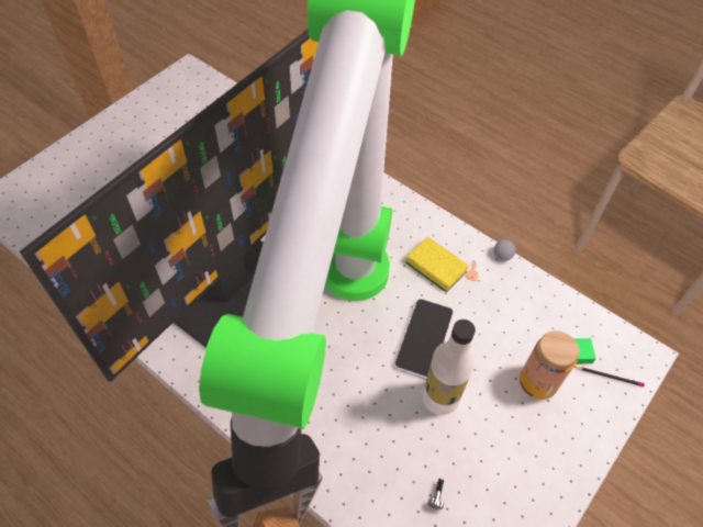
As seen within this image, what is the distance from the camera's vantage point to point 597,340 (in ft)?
3.725

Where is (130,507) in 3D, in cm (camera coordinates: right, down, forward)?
(-61.5, 67.9, 184.6)

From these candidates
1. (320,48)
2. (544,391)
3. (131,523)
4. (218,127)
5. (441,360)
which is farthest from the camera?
(131,523)

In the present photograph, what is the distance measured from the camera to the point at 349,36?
674 millimetres

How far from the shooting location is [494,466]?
101.1cm

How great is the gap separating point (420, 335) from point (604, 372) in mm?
308

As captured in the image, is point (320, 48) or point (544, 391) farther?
point (544, 391)

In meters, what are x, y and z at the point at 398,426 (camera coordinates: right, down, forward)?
(0.073, 0.256, 1.043)

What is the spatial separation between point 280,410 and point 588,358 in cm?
66.0

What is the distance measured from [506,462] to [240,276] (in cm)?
52.9

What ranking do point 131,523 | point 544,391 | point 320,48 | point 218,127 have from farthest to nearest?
1. point 131,523
2. point 544,391
3. point 218,127
4. point 320,48

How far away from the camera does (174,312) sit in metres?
1.005

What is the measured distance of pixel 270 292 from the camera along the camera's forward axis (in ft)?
2.080

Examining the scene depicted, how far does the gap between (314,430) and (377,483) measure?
0.125 metres

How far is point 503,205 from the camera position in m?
2.481

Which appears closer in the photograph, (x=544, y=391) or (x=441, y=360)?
(x=441, y=360)

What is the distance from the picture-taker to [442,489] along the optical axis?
3.207ft

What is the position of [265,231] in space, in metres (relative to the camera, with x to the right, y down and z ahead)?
(-0.144, -0.054, 1.108)

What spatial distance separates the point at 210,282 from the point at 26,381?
1.312m

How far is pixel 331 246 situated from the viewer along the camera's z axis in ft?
2.179

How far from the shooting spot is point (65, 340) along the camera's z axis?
2.130 metres

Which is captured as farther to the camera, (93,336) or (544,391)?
(544,391)

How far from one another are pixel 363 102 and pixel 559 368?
1.726 feet
